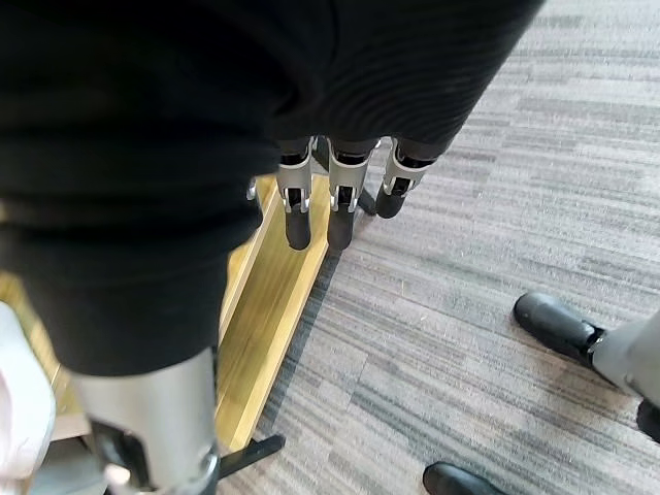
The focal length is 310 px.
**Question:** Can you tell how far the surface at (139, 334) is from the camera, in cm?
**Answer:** Approx. 4.7 cm.

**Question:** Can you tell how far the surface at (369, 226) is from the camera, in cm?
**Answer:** Approx. 65.1 cm.

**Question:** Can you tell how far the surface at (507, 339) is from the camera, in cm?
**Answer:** Approx. 49.8 cm.

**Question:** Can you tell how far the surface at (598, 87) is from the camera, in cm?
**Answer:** Approx. 50.8 cm.

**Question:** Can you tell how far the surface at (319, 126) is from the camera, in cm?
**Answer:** Approx. 7.0 cm.

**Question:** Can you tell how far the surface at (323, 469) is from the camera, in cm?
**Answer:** Approx. 58.9 cm.

